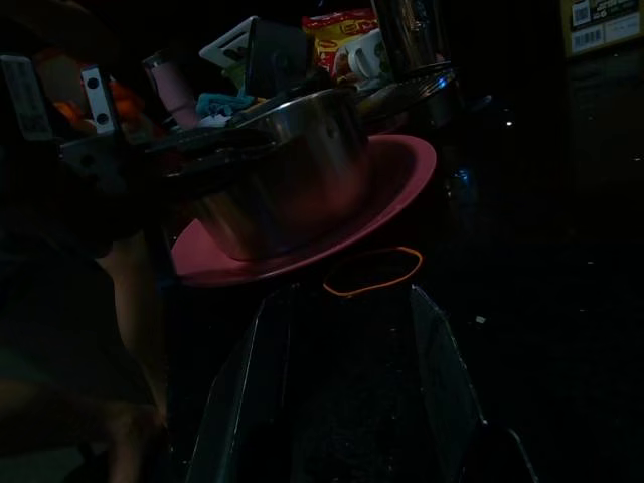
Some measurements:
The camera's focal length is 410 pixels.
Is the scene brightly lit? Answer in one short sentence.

No, the scene is very dark.

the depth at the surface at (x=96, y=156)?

0.217 metres

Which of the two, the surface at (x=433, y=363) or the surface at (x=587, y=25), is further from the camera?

the surface at (x=587, y=25)

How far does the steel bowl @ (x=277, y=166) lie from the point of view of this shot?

0.246 metres

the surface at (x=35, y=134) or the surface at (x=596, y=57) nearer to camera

the surface at (x=35, y=134)

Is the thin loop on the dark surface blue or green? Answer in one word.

Orange.

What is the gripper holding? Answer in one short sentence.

The gripper isn't holding anything.

